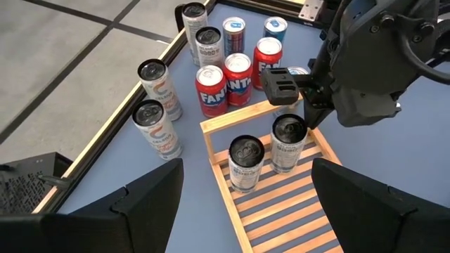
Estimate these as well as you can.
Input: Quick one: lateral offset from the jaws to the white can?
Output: Right 84mm.
